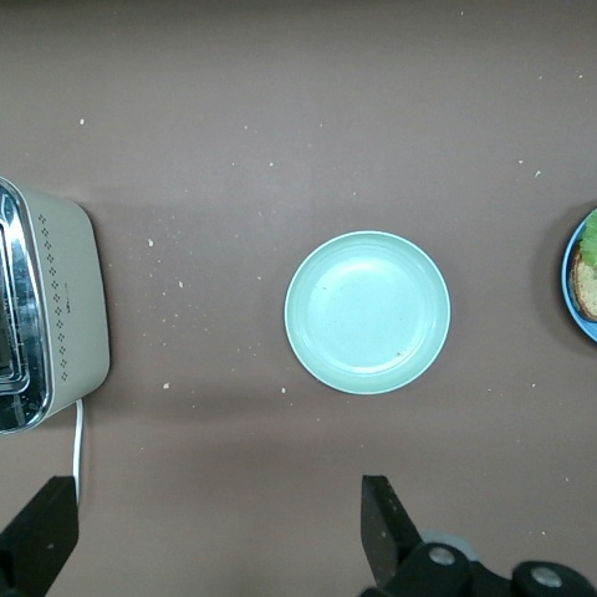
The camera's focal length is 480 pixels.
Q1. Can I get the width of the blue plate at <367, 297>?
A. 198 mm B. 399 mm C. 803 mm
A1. A

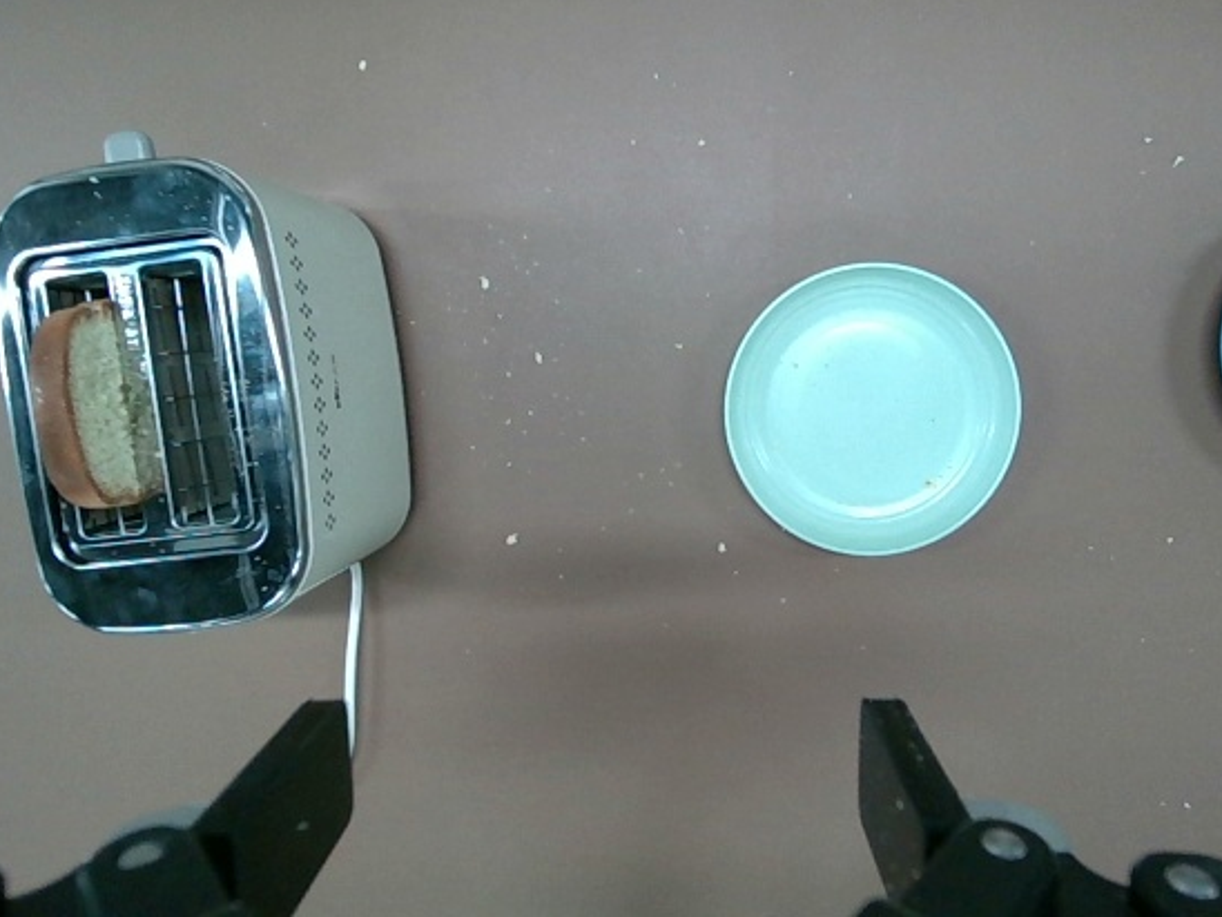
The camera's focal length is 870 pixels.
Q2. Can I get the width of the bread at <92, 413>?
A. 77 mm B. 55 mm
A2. B

